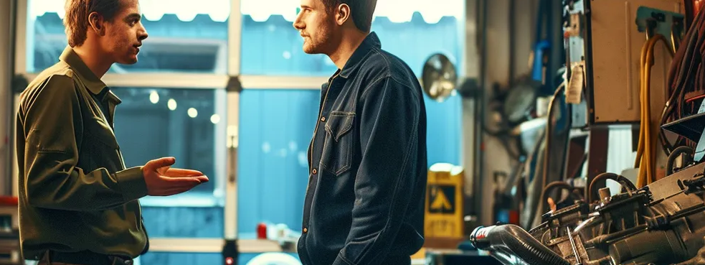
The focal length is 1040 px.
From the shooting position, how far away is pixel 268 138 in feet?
22.2

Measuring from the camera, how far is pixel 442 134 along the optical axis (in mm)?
6848

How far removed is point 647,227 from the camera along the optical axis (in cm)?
241

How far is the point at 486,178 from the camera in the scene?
22.1ft

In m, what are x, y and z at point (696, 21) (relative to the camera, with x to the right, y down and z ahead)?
(1.12, -0.36, 3.45)

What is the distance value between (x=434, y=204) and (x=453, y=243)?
36 centimetres

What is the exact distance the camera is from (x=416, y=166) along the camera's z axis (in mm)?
2708

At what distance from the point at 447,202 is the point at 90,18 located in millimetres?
3871

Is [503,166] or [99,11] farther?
[503,166]

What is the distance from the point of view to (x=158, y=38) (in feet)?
22.1

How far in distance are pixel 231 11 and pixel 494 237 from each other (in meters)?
4.39

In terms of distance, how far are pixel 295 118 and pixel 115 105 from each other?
3.85 metres

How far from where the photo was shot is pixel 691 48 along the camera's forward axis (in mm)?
3435

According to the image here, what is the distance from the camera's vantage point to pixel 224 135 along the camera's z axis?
670 centimetres

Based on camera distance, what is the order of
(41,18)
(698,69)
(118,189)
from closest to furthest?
(118,189) < (698,69) < (41,18)

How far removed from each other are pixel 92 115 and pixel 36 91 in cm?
16

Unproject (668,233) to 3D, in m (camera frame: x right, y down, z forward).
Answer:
(0.70, 0.22, 2.38)

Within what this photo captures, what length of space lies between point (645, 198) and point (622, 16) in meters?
1.64

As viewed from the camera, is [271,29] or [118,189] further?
[271,29]

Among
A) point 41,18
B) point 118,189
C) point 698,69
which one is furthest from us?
point 41,18

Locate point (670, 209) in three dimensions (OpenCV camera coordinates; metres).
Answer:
(0.73, 0.18, 2.44)

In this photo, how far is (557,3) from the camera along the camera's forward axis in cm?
665

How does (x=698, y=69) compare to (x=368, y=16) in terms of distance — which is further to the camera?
(x=698, y=69)
